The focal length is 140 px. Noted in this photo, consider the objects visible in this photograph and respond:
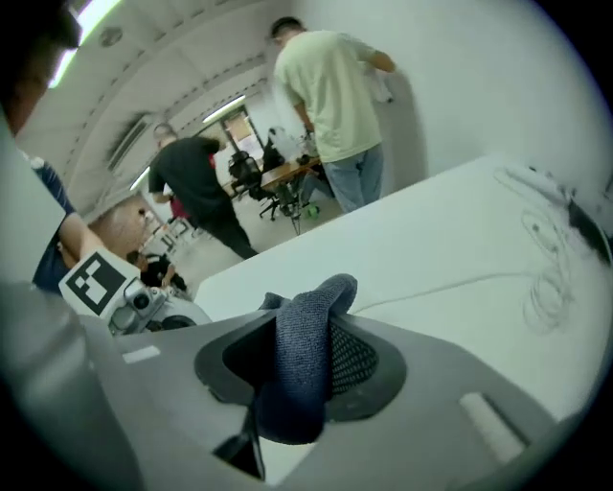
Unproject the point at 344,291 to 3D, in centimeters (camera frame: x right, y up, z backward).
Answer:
(3.1, -4.0, -11.2)

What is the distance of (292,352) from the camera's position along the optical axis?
7.5cm

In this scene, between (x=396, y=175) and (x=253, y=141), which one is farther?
(x=253, y=141)

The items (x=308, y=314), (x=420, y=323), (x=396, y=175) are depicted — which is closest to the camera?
(x=308, y=314)

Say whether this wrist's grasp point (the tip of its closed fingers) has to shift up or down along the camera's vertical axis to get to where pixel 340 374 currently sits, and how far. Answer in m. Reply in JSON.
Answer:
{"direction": "down", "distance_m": 0.030}

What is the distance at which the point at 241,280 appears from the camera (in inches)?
12.82

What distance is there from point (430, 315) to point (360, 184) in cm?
75.0

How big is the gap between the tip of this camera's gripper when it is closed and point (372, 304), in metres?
0.131

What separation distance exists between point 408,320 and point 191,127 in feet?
18.653

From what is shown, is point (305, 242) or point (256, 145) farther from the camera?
point (256, 145)

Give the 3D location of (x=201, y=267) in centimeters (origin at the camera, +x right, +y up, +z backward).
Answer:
(-175.9, -42.3, -211.7)

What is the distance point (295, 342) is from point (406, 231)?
0.890ft

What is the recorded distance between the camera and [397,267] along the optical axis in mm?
205

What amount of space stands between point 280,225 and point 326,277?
1.887m

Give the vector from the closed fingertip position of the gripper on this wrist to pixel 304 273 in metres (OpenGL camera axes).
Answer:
(0.004, -0.007, -0.164)

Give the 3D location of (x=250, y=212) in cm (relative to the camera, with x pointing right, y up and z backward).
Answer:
(-118.0, 63.2, -293.9)

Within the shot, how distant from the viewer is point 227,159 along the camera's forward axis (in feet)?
12.287

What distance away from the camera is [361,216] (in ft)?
1.067

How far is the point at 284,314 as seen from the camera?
0.294 feet

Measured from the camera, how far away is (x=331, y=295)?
101 millimetres

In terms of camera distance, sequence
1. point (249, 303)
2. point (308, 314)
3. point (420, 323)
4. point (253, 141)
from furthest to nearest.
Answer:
point (253, 141), point (249, 303), point (420, 323), point (308, 314)

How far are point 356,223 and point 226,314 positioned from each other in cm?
34.7

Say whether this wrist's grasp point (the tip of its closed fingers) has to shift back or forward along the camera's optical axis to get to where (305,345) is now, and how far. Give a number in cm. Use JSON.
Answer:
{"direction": "back", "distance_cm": 3.1}

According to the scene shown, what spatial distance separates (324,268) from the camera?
0.864ft

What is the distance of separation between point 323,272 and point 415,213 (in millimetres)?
234

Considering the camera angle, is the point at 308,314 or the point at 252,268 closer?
the point at 308,314

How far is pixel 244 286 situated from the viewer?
308mm
